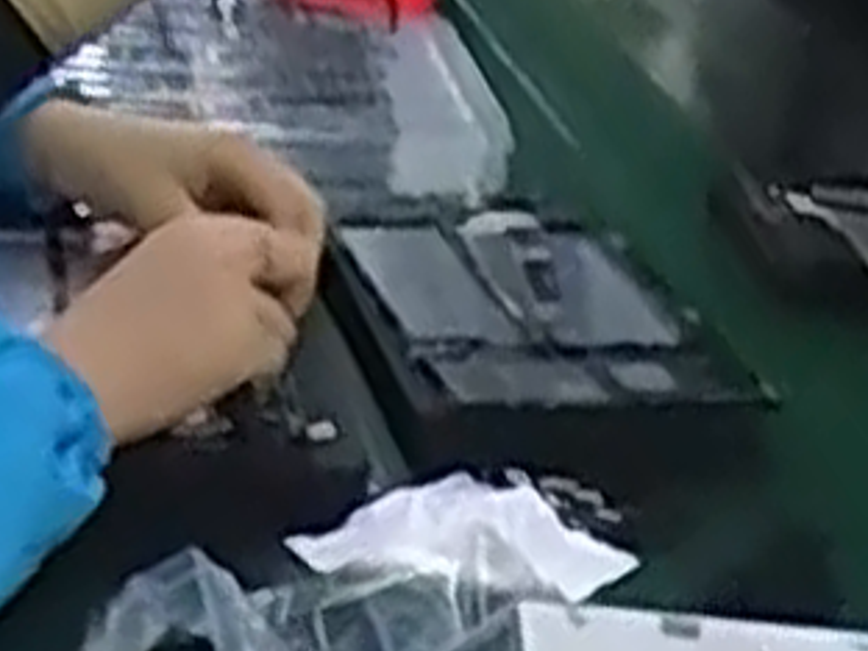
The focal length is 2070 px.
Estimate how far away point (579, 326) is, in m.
0.921
